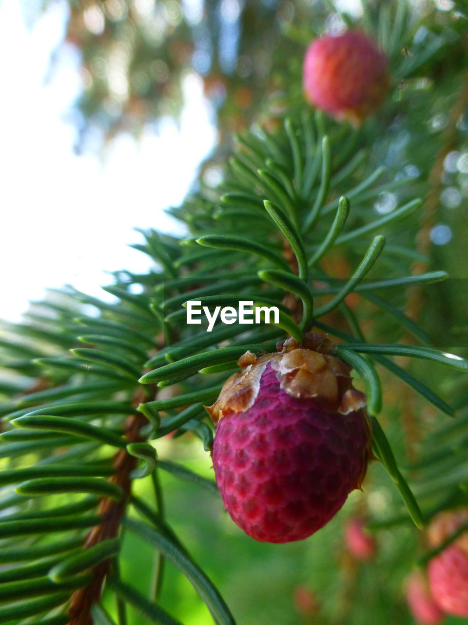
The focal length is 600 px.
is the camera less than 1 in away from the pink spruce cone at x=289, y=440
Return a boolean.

false

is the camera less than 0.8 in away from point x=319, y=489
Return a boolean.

false

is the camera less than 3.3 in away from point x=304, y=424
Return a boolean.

true

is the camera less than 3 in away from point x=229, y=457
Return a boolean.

true

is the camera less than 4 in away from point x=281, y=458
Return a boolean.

true

